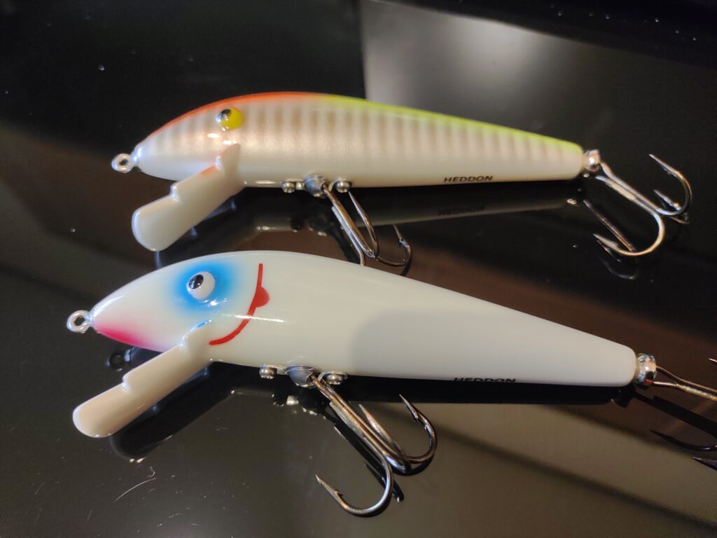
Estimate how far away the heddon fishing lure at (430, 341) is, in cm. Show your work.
Edge pixels: (66, 325), (716, 398)
True size ~ 13.9 cm
Size in pixels = sqrt((716 - 66)**2 + (398 - 325)**2) = 654 px
Focal length ~ 560 px
Distance from the camera = focal length * true size / size in pixels = 560 * 13.9 / 654 = 11.9 cm
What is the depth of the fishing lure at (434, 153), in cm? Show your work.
Edge pixels: (111, 167), (686, 179)
True size ~ 15.1 cm
Size in pixels = sqrt((686 - 111)**2 + (179 - 167)**2) = 575 px
Distance from the camera = focal length * true size / size in pixels = 560 * 15.1 / 575 = 14.7 cm
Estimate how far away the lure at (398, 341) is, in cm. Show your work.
Edge pixels: (66, 325), (716, 398)
True size ~ 13.9 cm
Size in pixels = sqrt((716 - 66)**2 + (398 - 325)**2) = 654 px
Distance from the camera = focal length * true size / size in pixels = 560 * 13.9 / 654 = 11.9 cm
